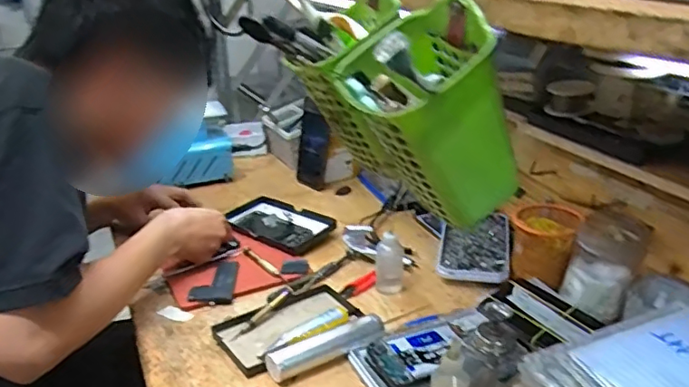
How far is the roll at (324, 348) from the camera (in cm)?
65.2
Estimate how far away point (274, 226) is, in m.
0.936
